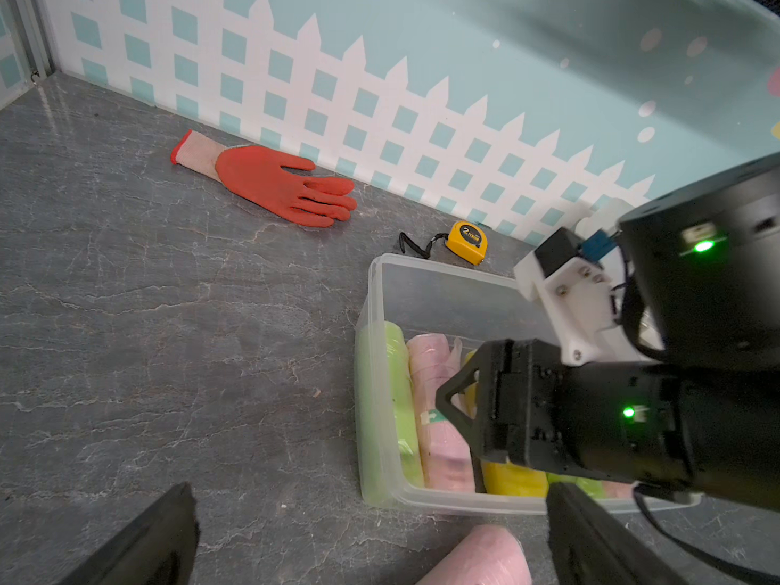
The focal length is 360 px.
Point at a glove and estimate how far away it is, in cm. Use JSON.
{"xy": [307, 200], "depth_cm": 45.9}
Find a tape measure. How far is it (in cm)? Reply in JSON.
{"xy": [467, 238], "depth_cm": 51.5}
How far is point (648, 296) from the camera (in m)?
0.134
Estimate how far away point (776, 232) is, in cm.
10.2
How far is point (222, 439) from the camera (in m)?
0.283
